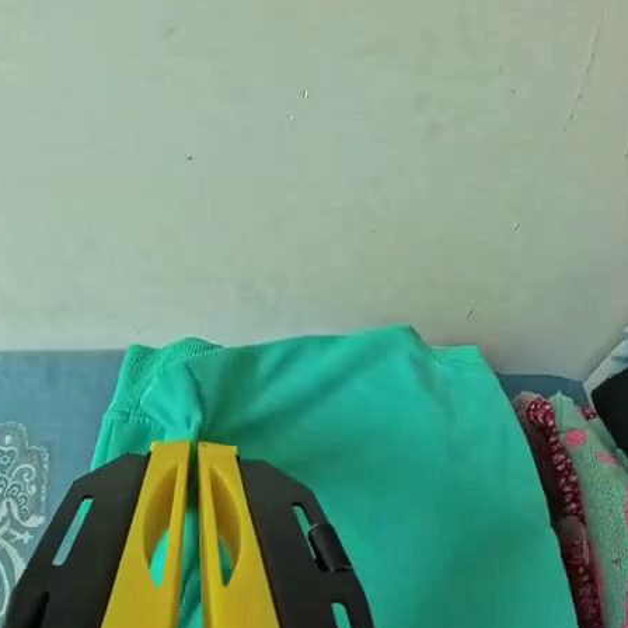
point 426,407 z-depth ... 0.31 m
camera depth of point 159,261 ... 0.50 m
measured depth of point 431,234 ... 0.57 m
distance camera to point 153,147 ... 0.42 m
